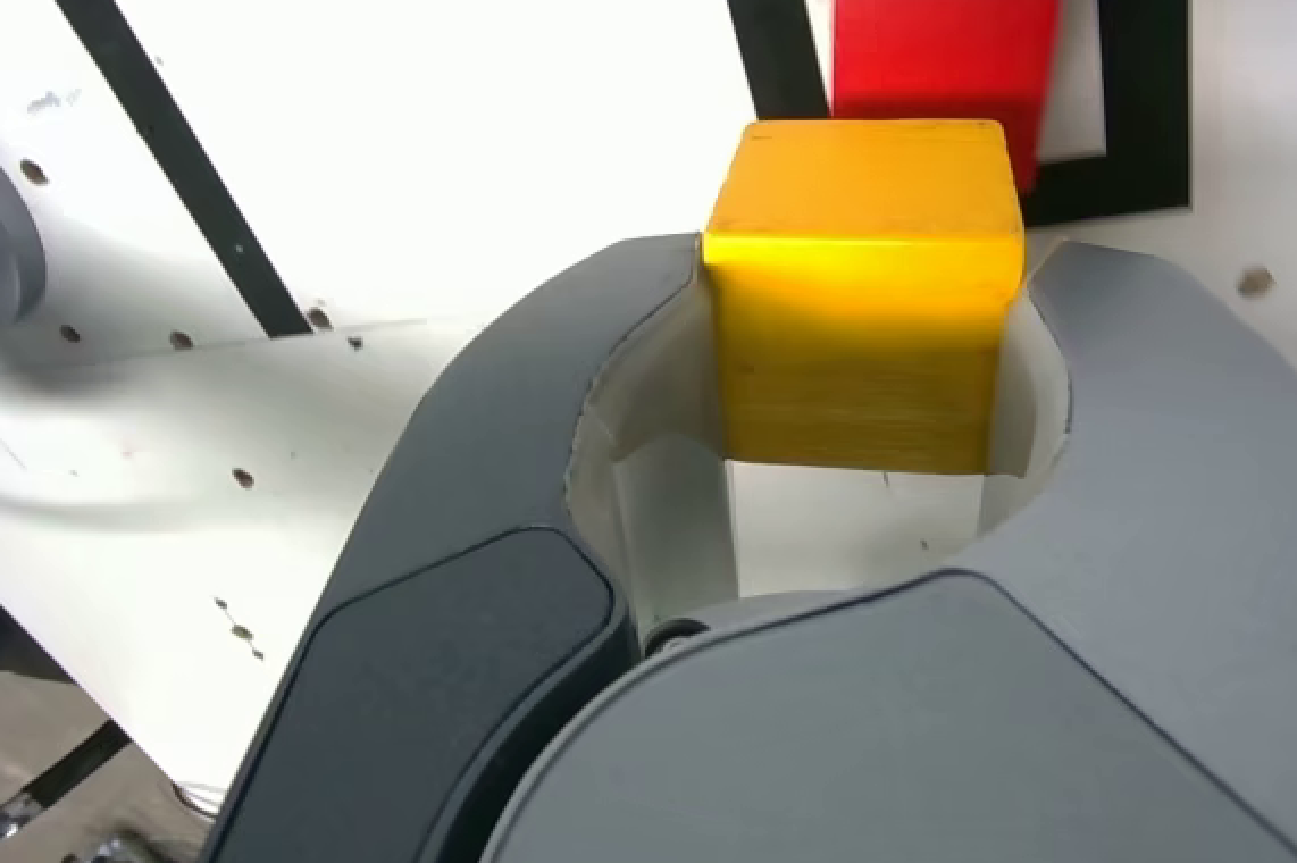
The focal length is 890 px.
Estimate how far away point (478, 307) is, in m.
0.276
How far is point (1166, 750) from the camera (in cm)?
5.1
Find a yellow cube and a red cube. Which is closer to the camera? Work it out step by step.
Yellow cube: at (866, 239), depth ≈ 10.6 cm
Red cube: at (941, 23), depth ≈ 16.1 cm
Comparison: 10.6 < 16.1
Closer to the camera: yellow cube
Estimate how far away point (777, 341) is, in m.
0.115
